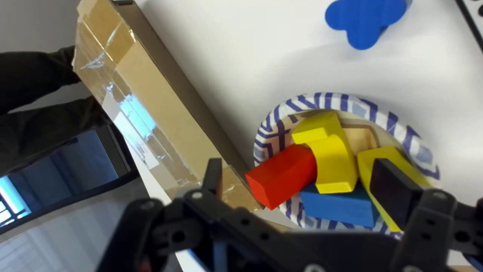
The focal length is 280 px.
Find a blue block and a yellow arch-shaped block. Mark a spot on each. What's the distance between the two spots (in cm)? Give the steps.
Blue block: at (340, 207), depth ≈ 22.6 cm
Yellow arch-shaped block: at (336, 166), depth ≈ 22.8 cm
Gap across the image ≈ 3.4 cm
Depth gap = 22.8 - 22.6 = 0.2 cm
Total distance = sqrt(gap across the image^2 + depth gap^2) = sqrt(3.4^2 + 0.2^2) = 3.4 cm
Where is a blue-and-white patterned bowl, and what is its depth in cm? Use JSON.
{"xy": [328, 100], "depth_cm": 19.6}
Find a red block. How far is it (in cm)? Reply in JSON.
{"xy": [283, 175], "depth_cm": 23.1}
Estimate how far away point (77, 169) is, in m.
2.982
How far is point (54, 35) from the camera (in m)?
1.371
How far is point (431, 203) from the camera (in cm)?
11.0
